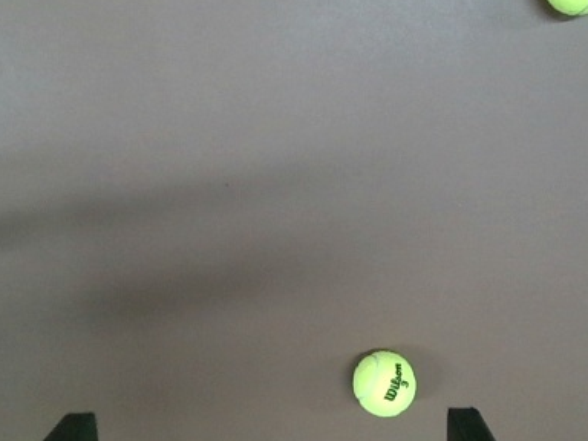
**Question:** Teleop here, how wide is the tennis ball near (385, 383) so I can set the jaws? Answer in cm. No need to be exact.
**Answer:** 7cm

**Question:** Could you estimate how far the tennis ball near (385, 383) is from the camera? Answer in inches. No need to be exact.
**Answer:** 24in

